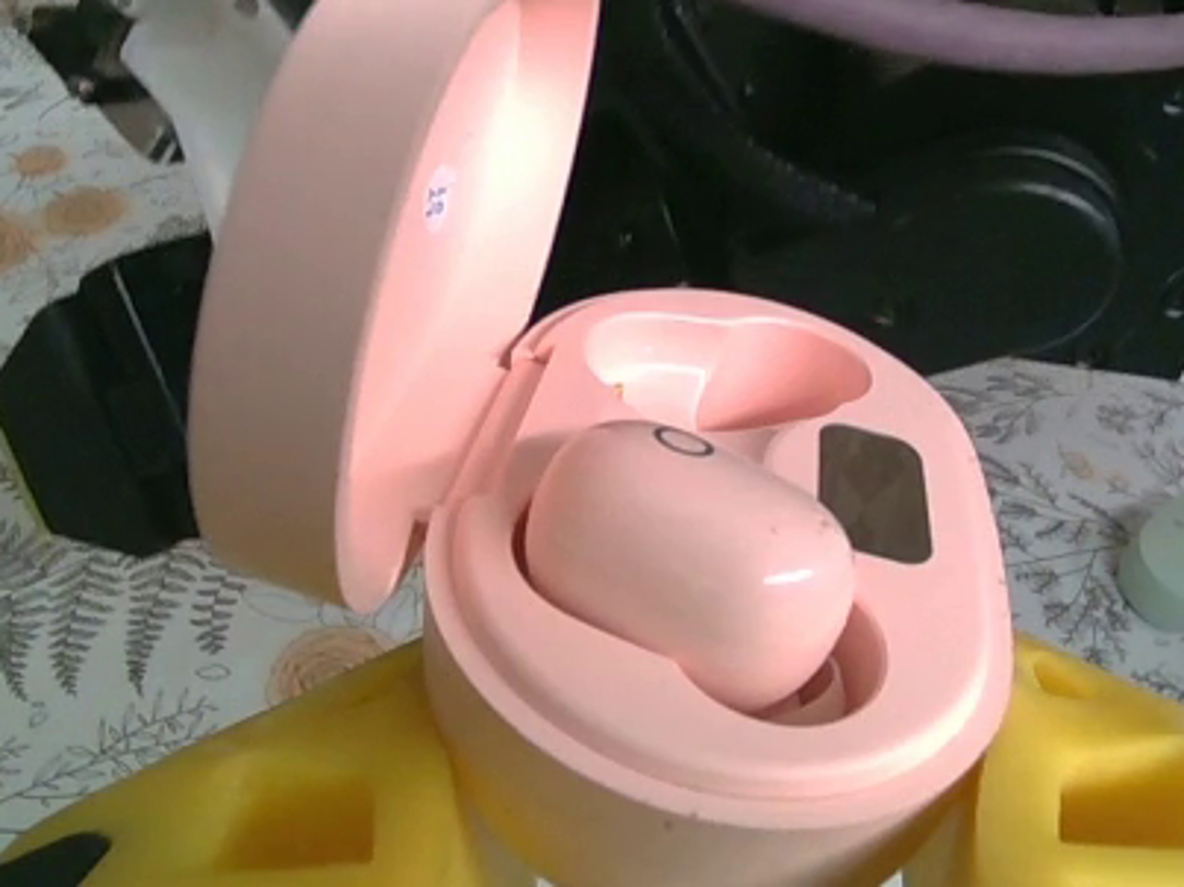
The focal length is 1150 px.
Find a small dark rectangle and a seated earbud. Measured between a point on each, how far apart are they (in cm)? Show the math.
Small dark rectangle: at (874, 489), depth: about 8.5 cm
Seated earbud: at (665, 538), depth: about 6.7 cm
Offset across the image: about 1.5 cm
Depth offset = 8.5 - 6.7 = 1.8 cm
Total distance = sqrt(offset across the image^2 + depth offset^2) = sqrt(1.5^2 + 1.8^2) = 2.3 cm
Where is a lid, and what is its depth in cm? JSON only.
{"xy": [339, 421], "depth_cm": 6.2}
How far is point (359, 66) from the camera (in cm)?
6.1
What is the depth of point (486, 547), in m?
0.071
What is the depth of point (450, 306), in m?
0.093
